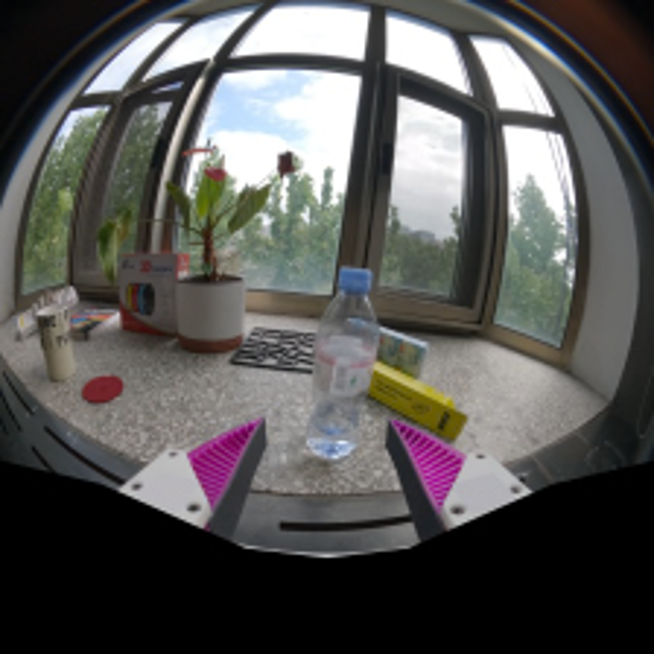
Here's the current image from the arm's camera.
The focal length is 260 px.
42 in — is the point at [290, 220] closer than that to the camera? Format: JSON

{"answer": true}

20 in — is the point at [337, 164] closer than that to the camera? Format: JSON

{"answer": false}

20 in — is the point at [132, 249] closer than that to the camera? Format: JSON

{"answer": false}

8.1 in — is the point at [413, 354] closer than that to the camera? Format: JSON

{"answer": false}

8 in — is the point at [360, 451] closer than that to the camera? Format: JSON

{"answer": false}

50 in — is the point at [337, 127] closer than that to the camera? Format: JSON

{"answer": true}

